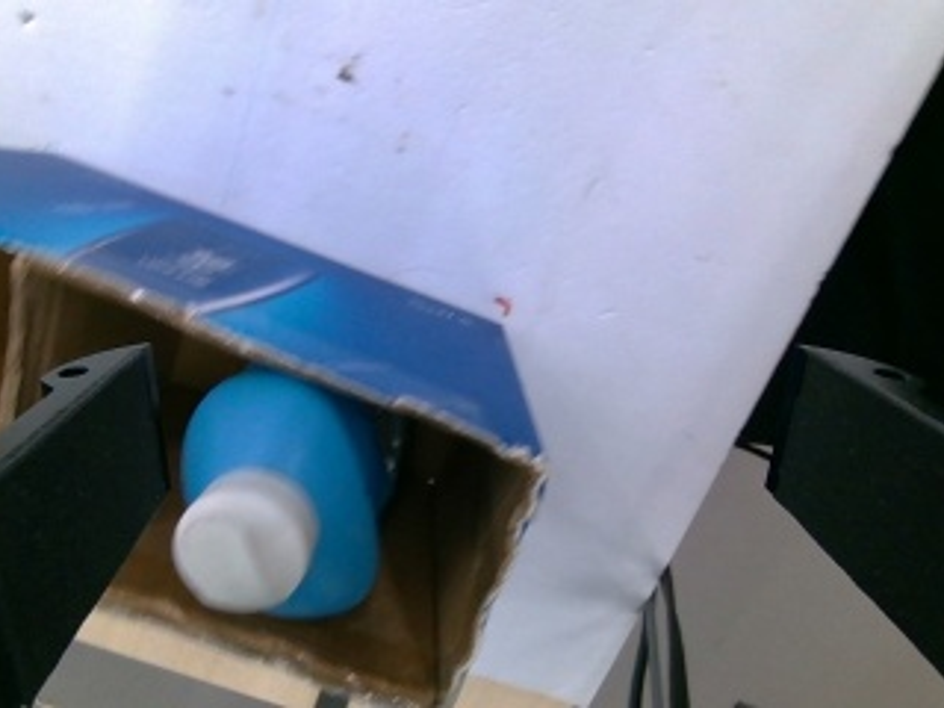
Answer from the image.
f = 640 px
| the blue bottle at (287,488) aperture needed | 0.055 m |
| the white cap at (246,538) width (real) | 0.034 m |
